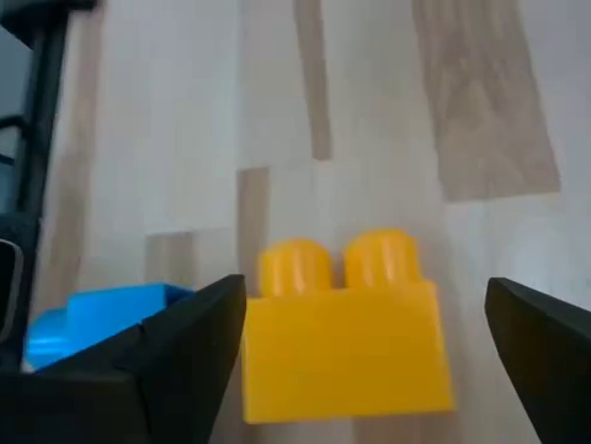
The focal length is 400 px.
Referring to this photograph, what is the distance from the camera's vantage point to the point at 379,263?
131mm

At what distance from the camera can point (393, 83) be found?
178mm

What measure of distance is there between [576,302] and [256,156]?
0.141 m

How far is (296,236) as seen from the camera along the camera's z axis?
0.555 feet

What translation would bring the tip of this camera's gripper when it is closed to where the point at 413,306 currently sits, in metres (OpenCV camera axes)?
(0.016, 0.007, 0.014)

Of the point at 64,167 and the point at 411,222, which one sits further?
the point at 64,167

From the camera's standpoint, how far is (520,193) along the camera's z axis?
152mm

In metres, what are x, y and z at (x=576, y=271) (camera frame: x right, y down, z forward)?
(0.104, 0.019, 0.139)

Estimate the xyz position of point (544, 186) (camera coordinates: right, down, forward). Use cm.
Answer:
(9.9, -1.4, 15.0)

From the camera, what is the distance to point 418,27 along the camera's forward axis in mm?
183

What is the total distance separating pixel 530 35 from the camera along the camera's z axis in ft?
0.554

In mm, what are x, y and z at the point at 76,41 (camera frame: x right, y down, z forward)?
(-118, -98, 228)

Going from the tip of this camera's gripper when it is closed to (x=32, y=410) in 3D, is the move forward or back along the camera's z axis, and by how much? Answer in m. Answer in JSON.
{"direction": "back", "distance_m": 0.065}

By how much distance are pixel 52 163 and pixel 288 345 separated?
0.522 feet

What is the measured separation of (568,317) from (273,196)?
0.123 m

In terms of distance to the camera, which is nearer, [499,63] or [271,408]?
[271,408]

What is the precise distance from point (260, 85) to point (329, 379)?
136 mm

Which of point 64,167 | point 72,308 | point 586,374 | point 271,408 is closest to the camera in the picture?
point 586,374

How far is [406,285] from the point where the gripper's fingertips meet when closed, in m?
0.022

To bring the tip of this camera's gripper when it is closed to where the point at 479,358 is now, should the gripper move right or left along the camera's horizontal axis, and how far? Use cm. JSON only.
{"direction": "right", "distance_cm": 4.7}

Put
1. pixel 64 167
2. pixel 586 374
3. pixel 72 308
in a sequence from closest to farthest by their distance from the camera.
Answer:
pixel 586 374, pixel 72 308, pixel 64 167

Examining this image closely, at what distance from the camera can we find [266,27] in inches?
7.96

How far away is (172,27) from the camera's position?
0.708 ft

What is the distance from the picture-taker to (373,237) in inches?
5.37

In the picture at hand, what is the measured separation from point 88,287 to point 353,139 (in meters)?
0.134

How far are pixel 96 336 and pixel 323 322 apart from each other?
0.079 meters

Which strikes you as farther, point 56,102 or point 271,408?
point 56,102
